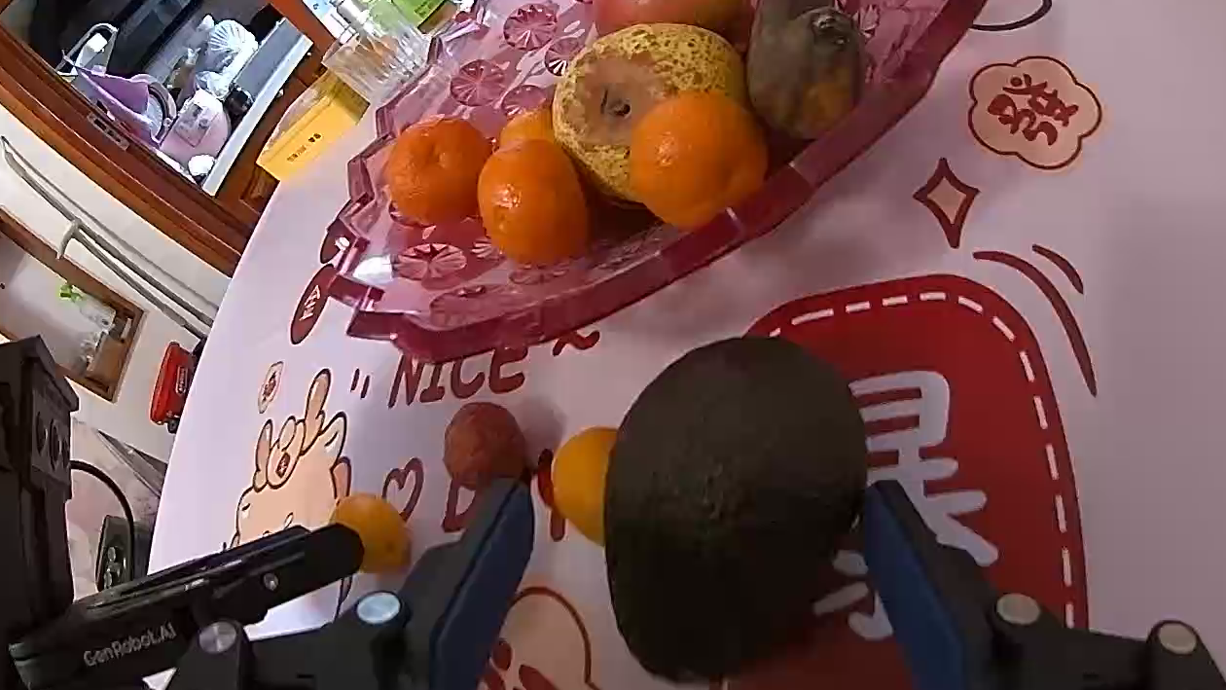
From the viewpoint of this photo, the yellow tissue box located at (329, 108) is 0.50 metres away.
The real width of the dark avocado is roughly 0.05 metres.
